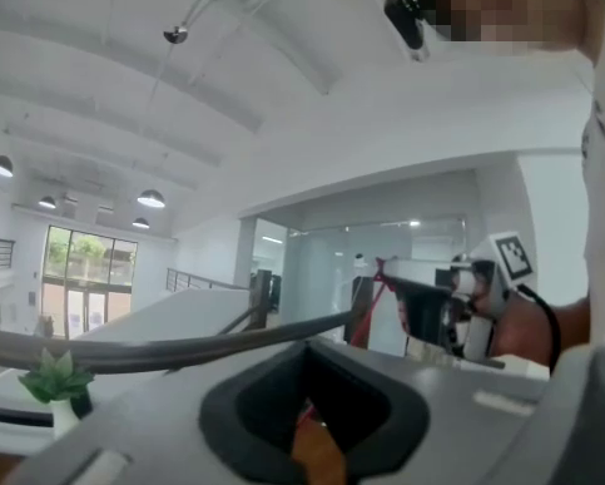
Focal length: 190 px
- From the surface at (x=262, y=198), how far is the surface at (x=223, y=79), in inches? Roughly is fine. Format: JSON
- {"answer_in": 75}
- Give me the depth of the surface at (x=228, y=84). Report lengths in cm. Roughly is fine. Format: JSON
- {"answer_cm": 224}
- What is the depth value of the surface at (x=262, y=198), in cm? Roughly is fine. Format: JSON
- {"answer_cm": 263}
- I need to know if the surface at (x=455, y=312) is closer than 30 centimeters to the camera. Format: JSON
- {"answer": true}
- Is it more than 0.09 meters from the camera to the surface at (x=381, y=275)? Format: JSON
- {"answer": true}
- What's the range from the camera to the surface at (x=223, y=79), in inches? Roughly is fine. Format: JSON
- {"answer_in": 84}
